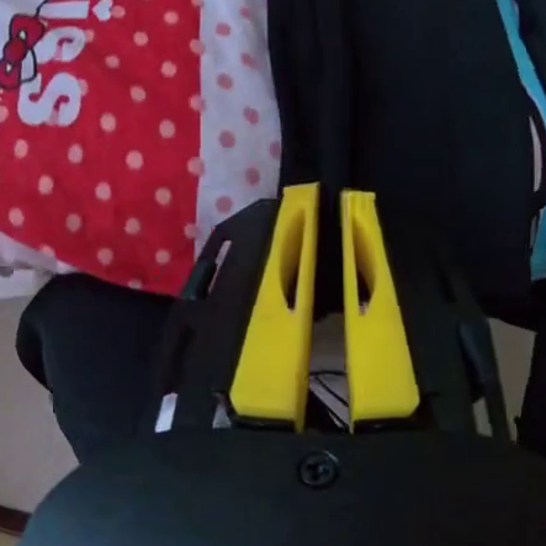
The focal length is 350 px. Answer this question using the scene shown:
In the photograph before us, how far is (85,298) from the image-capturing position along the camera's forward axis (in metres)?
0.178

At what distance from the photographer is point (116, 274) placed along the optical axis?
6.82 inches

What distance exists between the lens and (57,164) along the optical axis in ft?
0.508

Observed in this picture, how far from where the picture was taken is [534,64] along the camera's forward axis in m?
0.225

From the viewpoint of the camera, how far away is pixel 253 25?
0.173 meters

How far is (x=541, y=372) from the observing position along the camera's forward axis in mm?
383
